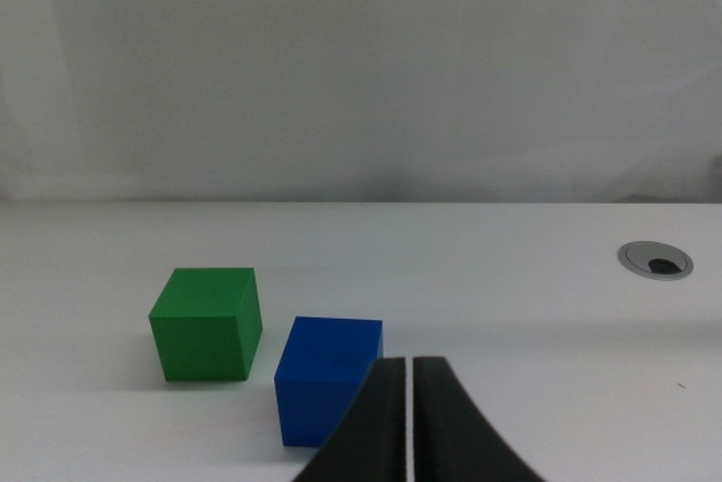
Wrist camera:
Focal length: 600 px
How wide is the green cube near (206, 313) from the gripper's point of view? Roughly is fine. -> I'd estimate 7 centimetres.
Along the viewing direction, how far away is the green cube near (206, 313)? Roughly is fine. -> 35 centimetres, roughly.
